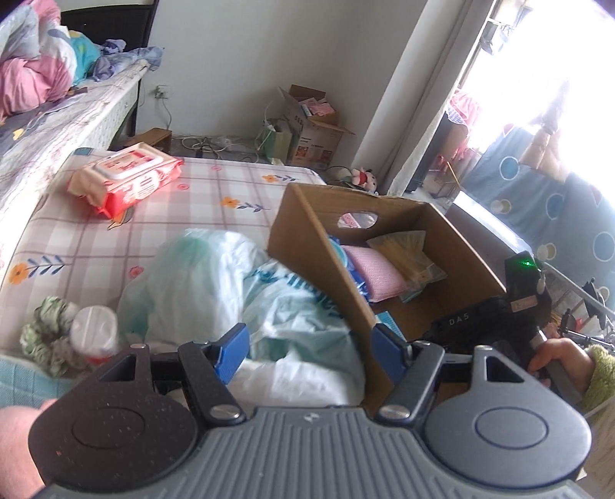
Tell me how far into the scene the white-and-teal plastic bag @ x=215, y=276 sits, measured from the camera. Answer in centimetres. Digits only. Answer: 21.8
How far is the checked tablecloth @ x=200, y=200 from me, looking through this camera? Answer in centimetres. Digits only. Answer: 46.4
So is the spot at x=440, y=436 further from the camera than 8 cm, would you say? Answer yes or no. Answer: no
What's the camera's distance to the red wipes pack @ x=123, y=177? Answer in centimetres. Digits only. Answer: 35.6
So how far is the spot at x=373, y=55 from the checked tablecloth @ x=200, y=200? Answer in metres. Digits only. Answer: 1.621
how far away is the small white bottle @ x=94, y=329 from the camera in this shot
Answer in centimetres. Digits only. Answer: 18.4
